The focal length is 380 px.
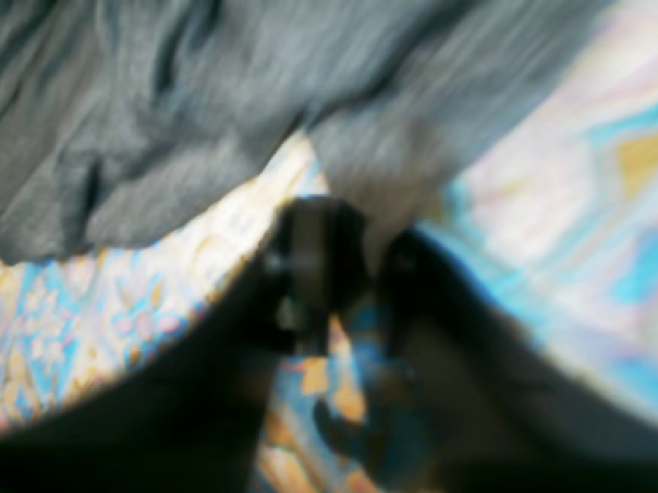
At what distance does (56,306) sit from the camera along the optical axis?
259 mm

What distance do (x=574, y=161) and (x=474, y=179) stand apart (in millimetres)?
26

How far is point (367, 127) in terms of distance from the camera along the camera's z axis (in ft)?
0.422

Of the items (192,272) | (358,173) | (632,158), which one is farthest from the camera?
(192,272)

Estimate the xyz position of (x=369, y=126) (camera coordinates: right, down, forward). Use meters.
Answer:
(0.014, -0.041, 0.129)

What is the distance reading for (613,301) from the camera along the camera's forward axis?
0.096 meters

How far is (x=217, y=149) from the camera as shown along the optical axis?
162 millimetres

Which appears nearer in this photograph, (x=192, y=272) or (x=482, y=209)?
(x=482, y=209)

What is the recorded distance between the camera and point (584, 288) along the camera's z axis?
9.9 centimetres

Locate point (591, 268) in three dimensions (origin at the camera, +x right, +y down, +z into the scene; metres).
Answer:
(0.071, 0.006, 0.098)

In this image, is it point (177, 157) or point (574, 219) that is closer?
point (574, 219)

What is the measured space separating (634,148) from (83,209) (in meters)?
0.253

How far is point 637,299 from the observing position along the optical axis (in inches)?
3.65

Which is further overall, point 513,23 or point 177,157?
point 177,157

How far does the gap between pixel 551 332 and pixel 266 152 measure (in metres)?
0.118

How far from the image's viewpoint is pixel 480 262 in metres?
0.113

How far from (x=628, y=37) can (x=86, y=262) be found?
0.269 metres

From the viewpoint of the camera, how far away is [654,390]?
0.093m

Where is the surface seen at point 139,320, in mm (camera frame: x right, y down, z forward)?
(-104, 40, 211)

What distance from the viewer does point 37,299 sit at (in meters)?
0.274

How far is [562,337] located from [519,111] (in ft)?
0.213

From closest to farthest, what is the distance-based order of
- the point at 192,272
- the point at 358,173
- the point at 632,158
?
the point at 632,158
the point at 358,173
the point at 192,272

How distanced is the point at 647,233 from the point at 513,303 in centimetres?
3.8
